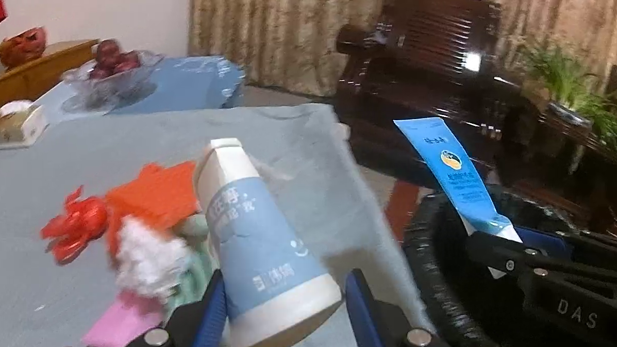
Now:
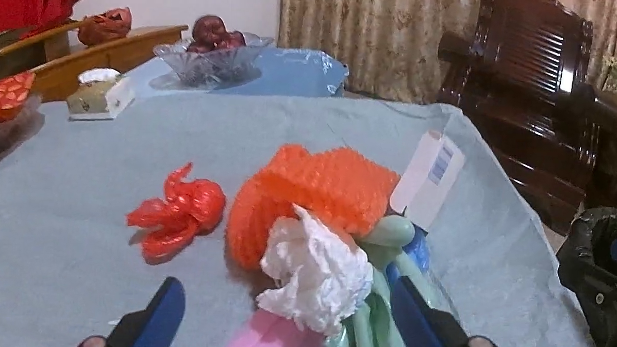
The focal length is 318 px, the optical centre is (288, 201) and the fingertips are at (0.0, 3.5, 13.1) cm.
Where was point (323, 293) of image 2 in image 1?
[137, 272]
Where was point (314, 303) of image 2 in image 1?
[133, 279]
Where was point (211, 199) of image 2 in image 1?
[97, 212]
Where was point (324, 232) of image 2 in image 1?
[142, 232]
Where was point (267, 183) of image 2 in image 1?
[109, 199]
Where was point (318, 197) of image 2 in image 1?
[136, 207]
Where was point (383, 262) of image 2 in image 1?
[197, 246]
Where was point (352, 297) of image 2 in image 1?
[171, 272]
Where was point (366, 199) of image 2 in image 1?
[171, 205]
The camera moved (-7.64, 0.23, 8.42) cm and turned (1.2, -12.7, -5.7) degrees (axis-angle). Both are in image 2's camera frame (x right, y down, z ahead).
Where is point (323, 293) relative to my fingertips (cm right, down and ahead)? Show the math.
Same point in image 1: (137, 272)
Lens distortion: too large to triangulate
Depth: about 13.7 cm
Right of the camera: about 1.6 cm
Down from the camera: about 4.1 cm
From the fingertips = (right, down, depth) - fingertips = (1.6, 4.1, 13.7) - (0.0, 3.5, 13.1) = (1.6, 0.6, 0.6) cm
If I closed now, would that point be between the fingertips? yes
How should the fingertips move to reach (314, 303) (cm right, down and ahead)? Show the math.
Same point in image 1: (133, 279)
Lens distortion: too large to triangulate
Depth: about 13.7 cm
Right of the camera = (x - centre x) * depth / focal length = (314 - 288) * 13.7 / 318 = 1.1 cm
Down from the camera = (y - centre y) * depth / focal length = (303 - 201) * 13.7 / 318 = 4.4 cm
From the fingertips = (right, down, depth) - fingertips = (1.1, 4.4, 13.7) - (0.0, 3.5, 13.1) = (1.1, 0.9, 0.6) cm
If I closed now, would that point be between the fingertips? maybe
